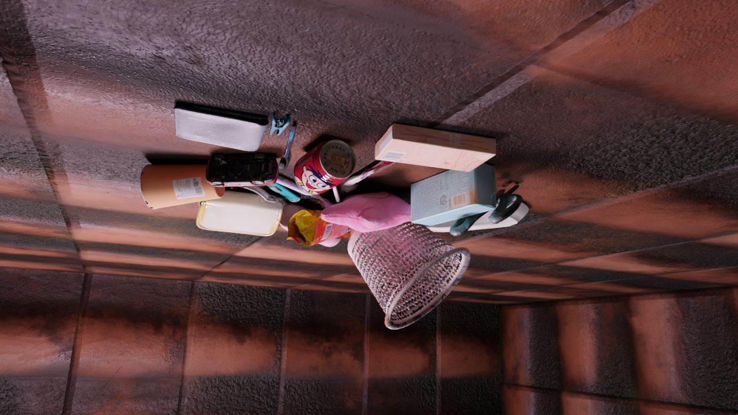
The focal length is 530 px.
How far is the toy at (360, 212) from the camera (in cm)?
101.5
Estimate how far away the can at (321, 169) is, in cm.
80.2
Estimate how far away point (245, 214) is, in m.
1.028
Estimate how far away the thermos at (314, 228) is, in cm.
120.1
